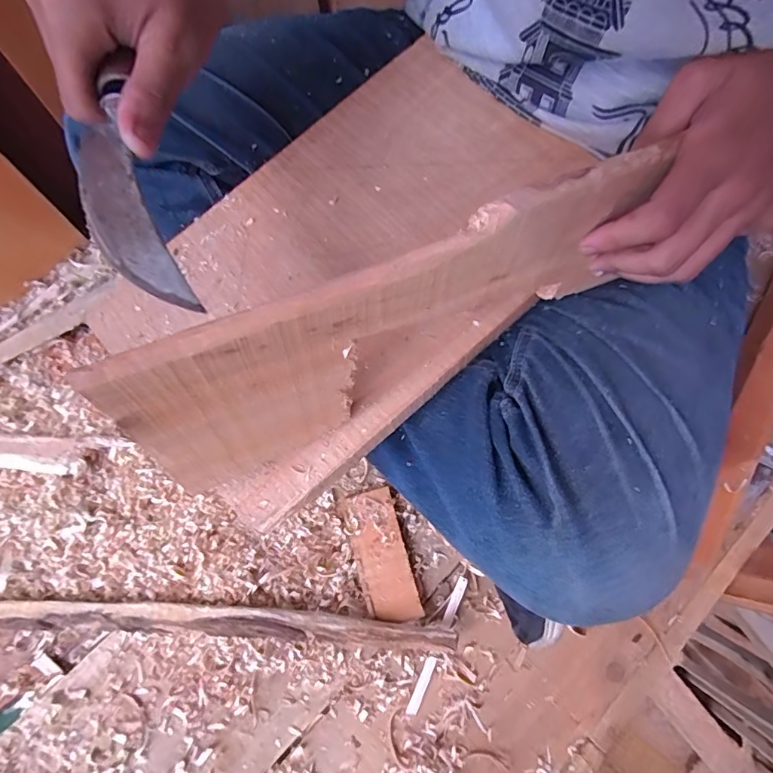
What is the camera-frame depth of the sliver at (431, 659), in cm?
42.8
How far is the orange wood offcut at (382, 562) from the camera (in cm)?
44.7
